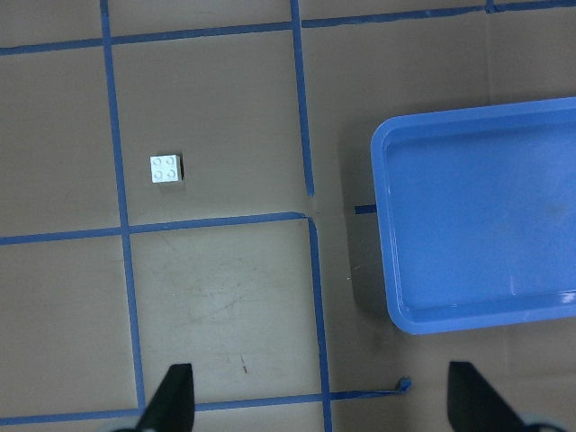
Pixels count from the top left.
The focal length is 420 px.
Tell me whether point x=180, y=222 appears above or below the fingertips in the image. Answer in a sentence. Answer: Point x=180, y=222 appears above the fingertips in the image.
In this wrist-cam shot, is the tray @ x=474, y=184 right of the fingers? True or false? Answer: True
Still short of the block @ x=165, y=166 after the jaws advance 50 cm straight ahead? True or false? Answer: False
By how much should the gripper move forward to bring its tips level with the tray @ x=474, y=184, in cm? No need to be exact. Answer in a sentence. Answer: Along the gripper's pointing direction, the tray @ x=474, y=184 lies ahead of the fingertips by 38 cm.
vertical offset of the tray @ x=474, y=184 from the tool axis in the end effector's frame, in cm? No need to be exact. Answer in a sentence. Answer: The gripper's vertical error to the tray @ x=474, y=184, expressed in its own frame, is 6 cm up.
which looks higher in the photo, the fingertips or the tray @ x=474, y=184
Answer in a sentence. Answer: In the photo, the tray @ x=474, y=184 appears higher than the fingertips.
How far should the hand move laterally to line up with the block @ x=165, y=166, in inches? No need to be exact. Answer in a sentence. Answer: The lateral move that lines the hand up with the block @ x=165, y=166 is 7 in left.
